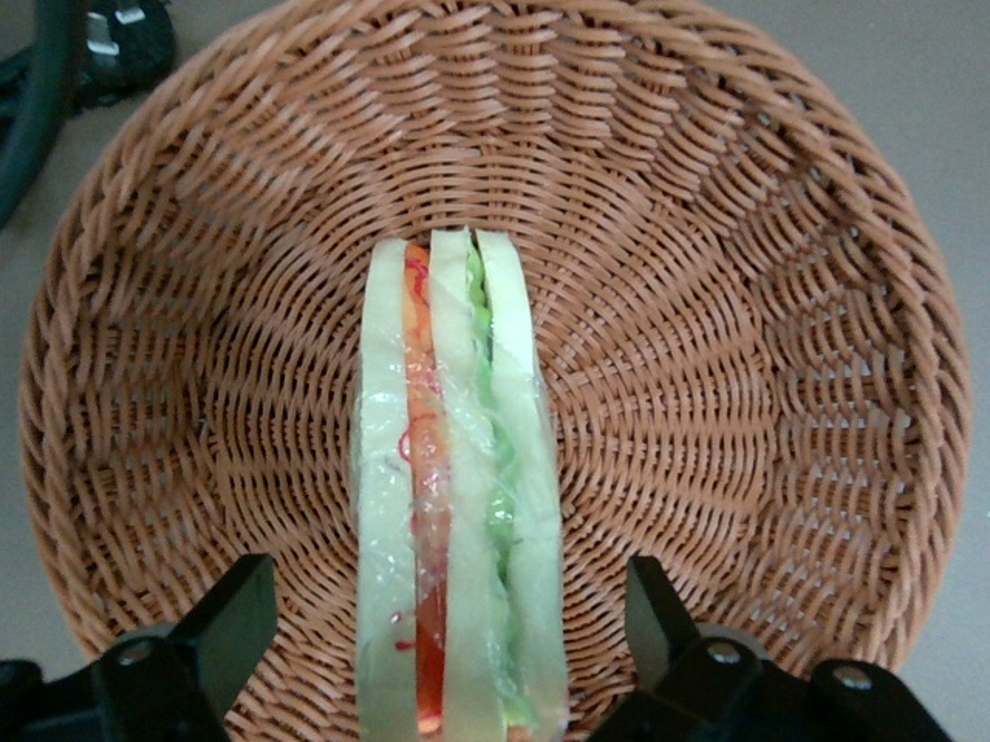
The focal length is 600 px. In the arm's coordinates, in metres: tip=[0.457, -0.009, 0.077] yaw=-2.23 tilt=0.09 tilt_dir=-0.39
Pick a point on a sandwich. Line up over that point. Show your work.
Sandwich: pixel (449, 496)
Spot straight below the gripper: (454, 571)
Error right in the picture ~ 0.001 m
Error up in the picture ~ 0.026 m
Picture right, in the arm's axes = (cos(yaw), sin(yaw)) = (cos(-2.23), sin(-2.23)) = (-0.612, -0.790)
Picture up, in the arm's axes = (-sin(yaw), cos(yaw)) = (0.790, -0.612)
Move = error right * picture right + error up * picture up = 0.001 * (-0.612, -0.790) + 0.026 * (0.790, -0.612) = (0.020, -0.017) m
Target = tip + move = (0.457, -0.009) + (0.020, -0.017) = (0.477, -0.026) m
Distance to move = sqrt(0.020**2 + (-0.017)**2) = 0.026 m
Already lined up (within 0.02 m)? 0.026 >= 0.02, so no
